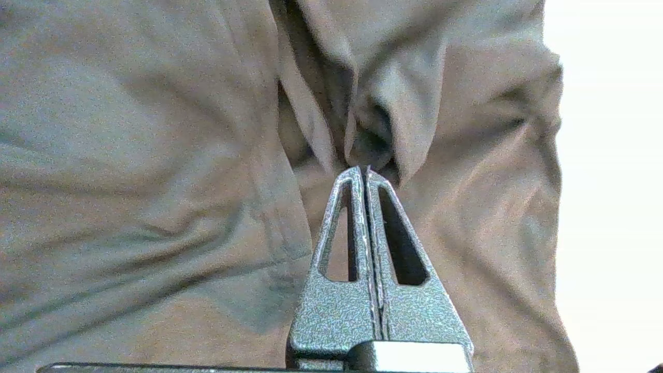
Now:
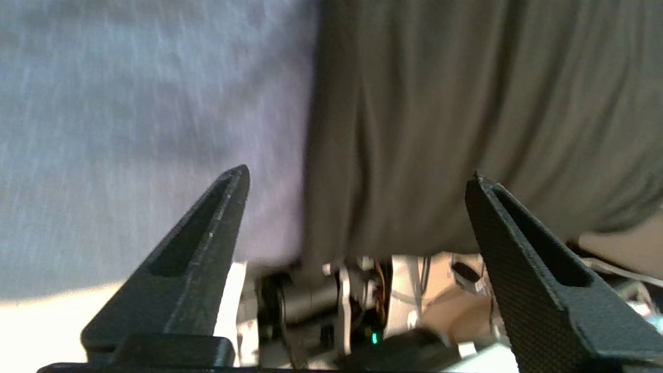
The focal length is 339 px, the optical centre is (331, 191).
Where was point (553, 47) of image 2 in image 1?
out of view
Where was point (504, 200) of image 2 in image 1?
on the gripper
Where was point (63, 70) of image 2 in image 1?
out of view
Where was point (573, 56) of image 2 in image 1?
out of view
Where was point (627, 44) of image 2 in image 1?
out of view
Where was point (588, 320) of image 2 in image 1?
on the gripper
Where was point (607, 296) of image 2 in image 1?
on the gripper
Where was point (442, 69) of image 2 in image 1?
out of view
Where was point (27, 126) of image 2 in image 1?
out of view
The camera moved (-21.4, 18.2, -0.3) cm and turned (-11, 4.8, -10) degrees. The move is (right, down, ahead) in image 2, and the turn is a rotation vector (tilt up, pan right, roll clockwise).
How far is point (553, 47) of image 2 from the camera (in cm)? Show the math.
In image 1: out of view, so can't triangulate
Depth: about 19.1 cm
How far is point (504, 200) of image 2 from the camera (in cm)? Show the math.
In image 1: it moves with the camera, so can't triangulate
Depth: about 9.7 cm
